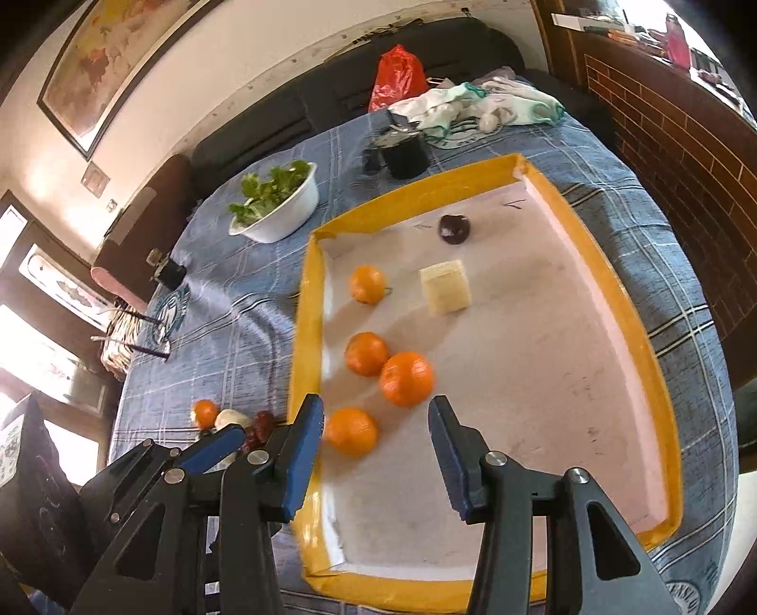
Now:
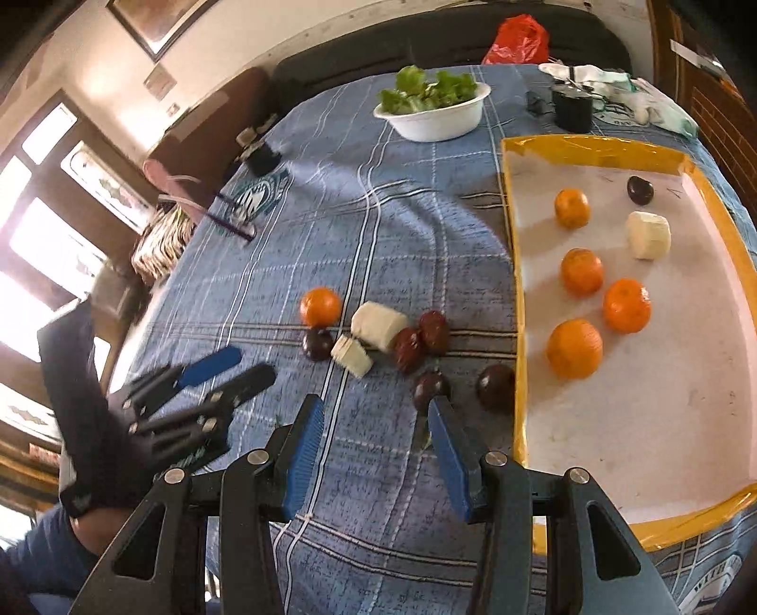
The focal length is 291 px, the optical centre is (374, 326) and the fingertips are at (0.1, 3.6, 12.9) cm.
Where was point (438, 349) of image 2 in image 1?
[267, 440]
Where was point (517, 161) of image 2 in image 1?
[334, 245]
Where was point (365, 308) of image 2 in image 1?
[224, 413]
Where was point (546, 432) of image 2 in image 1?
[345, 501]
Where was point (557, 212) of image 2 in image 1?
[353, 294]
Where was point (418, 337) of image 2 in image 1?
[254, 433]
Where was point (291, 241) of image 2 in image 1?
[190, 356]
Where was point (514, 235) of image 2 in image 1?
[304, 334]
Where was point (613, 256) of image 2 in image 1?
[412, 321]
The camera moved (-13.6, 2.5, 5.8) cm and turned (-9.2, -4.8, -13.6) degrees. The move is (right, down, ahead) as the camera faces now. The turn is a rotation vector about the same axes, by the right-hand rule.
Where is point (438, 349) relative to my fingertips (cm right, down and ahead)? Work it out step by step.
In image 1: (267, 440)
Lens distortion: too large to triangulate
Estimated depth ≈ 19.5 cm
Right of the camera = (x - centre x) × depth / focal length = (438 - 374) × 19.5 / 291 = 4.3 cm
Down from the camera = (y - centre y) × depth / focal length = (349 - 326) × 19.5 / 291 = 1.5 cm
From the fingertips = (right, down, depth) - fingertips = (4.3, 1.5, 19.5) - (0.1, 3.6, 12.9) = (4.2, -2.1, 6.6) cm
If I closed now, would that point be between the fingertips? no
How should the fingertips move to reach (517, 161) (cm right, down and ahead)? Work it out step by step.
In image 1: (334, 245)
Lens distortion: too large to triangulate
Estimated depth ≈ 23.1 cm
Right of the camera ≈ 14.4 cm
Down from the camera ≈ -16.5 cm
From the fingertips = (right, down, depth) - fingertips = (14.4, -16.5, 23.1) - (0.1, 3.6, 12.9) = (14.3, -20.1, 10.2) cm
If I closed now, would that point be between the fingertips? no
